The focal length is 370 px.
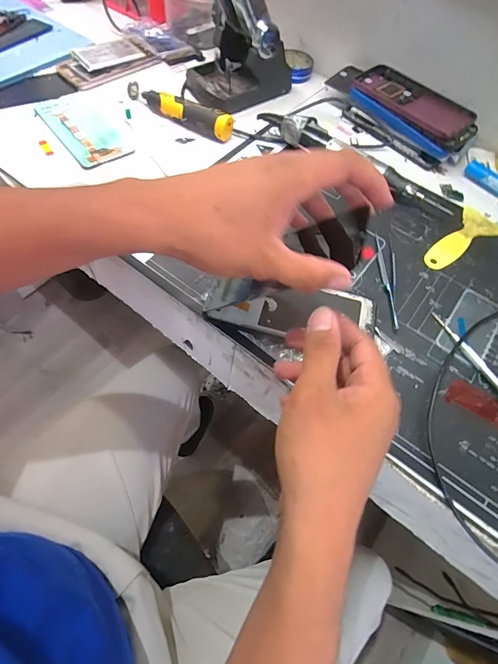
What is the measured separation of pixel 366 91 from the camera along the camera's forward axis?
0.531 m

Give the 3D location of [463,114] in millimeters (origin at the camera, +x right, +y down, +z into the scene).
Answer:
(297, -300, 516)

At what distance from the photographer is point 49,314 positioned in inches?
49.48

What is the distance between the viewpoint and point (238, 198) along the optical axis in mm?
221

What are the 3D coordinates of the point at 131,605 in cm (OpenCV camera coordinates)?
(-11.3, 26.3, 35.9)

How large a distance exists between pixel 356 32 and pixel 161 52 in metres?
0.304

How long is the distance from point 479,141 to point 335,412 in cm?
53.0

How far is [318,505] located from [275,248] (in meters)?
0.147

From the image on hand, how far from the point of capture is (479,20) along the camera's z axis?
0.462 m

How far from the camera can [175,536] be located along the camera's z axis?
544 mm

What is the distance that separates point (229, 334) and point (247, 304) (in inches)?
1.31

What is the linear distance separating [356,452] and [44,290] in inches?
52.62

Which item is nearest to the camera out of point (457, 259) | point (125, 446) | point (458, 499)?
point (458, 499)

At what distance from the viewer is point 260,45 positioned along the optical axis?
1.653 ft

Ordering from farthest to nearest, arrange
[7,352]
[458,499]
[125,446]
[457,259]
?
[7,352]
[125,446]
[457,259]
[458,499]

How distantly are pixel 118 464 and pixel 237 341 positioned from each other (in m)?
0.266

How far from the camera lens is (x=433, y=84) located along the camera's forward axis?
0.534 m

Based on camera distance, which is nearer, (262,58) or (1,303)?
(262,58)

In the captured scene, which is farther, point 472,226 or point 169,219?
point 472,226

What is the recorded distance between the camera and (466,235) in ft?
1.487

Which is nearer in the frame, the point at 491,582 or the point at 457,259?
the point at 491,582

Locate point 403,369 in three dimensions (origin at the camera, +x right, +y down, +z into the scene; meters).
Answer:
(0.148, 0.035, 0.357)

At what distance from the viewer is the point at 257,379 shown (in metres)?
0.387
